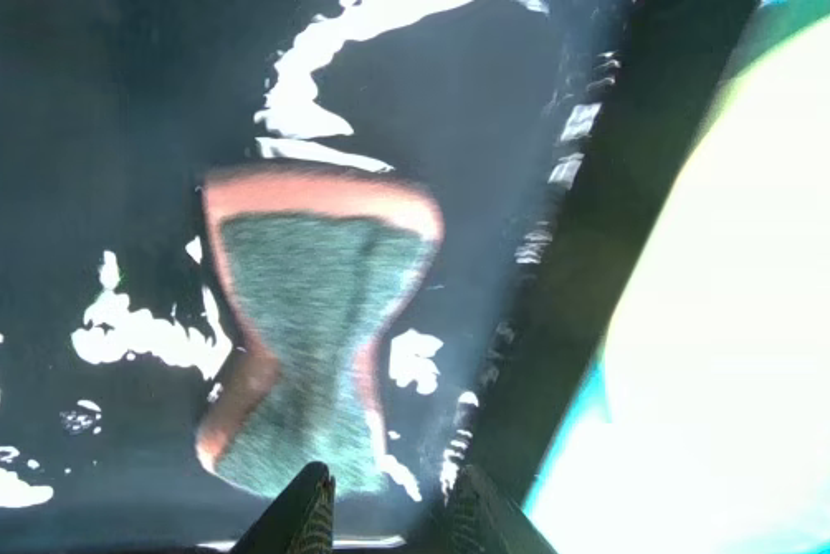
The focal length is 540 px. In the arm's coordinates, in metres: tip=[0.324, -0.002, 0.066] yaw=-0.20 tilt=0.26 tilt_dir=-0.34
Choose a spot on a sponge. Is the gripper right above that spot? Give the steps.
Sponge: pixel (311, 331)
Going straight down, the gripper lands at: (344, 342)
Error right in the image ≈ -0.008 m
Error up in the image ≈ 0.004 m
Image right, in the arm's axes = (cos(yaw), sin(yaw)) = (cos(-0.20), sin(-0.20)) = (0.980, -0.199)
Image up, in the arm's axes = (-sin(yaw), cos(yaw)) = (0.199, 0.980)
Move = error right × image right + error up × image up = -0.008 × (0.980, -0.199) + 0.004 × (0.199, 0.980) = (-0.007, 0.006) m
New position = tip + move = (0.324, -0.002) + (-0.007, 0.006) = (0.317, 0.004) m
Distance to move = √((-0.007)² + 0.006²) = 0.009 m
Lined up (within 0.02 m)? 0.009 < 0.02, so yes
